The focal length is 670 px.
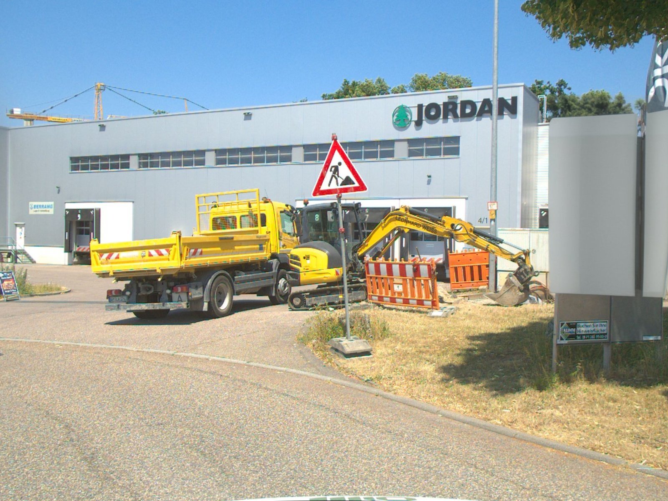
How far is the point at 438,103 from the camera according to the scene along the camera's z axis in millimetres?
41780

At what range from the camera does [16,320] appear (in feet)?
59.2

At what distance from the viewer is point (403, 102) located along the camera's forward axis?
1685 inches

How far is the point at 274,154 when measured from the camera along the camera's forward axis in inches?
1857

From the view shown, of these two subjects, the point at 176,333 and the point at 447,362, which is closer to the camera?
the point at 447,362

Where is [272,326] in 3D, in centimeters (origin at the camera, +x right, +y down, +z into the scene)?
(-122, 144, 1341)

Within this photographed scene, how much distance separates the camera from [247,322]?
14.5 meters

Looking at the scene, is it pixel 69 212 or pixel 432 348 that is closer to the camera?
pixel 432 348

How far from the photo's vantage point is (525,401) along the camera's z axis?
6578 mm

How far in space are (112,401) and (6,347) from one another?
21.9ft

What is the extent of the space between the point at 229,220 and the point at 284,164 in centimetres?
2869

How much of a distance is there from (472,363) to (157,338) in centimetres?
687

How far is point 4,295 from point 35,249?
34896 millimetres

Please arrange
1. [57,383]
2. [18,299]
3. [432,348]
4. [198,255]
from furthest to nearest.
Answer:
[18,299]
[198,255]
[432,348]
[57,383]

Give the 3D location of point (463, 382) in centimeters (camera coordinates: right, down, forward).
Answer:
(142, 139, 744)

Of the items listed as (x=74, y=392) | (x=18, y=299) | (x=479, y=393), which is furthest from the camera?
(x=18, y=299)

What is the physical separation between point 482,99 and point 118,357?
33.7 meters

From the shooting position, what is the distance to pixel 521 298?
13.6m

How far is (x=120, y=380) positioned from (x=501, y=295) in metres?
8.14

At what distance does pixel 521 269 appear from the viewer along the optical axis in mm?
13729

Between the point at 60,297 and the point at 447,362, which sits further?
the point at 60,297

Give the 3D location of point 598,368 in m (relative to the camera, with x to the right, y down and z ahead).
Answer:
(2.83, 1.20, 7.26)

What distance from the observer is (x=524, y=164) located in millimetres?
39946
